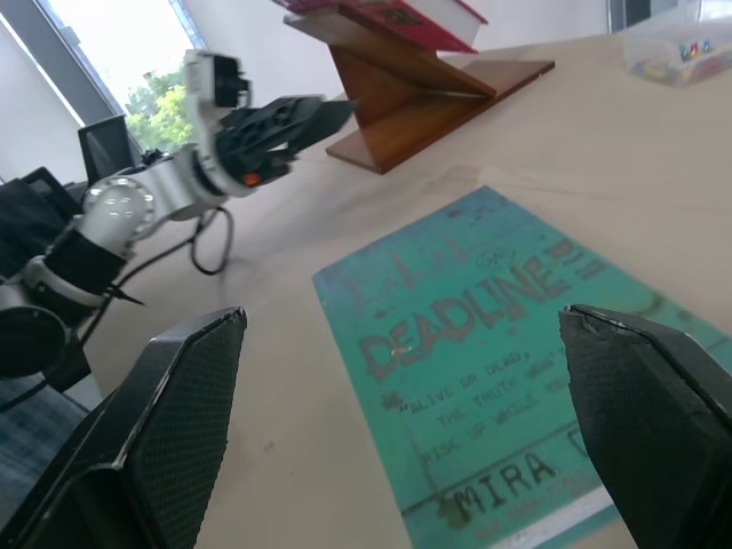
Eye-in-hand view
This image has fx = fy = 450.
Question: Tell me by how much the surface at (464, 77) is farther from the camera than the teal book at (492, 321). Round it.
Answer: about 0.27 meters

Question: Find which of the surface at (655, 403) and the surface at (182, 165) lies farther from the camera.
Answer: the surface at (182, 165)

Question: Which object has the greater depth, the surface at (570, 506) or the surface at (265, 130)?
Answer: the surface at (265, 130)

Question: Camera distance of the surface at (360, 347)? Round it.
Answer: about 0.29 meters

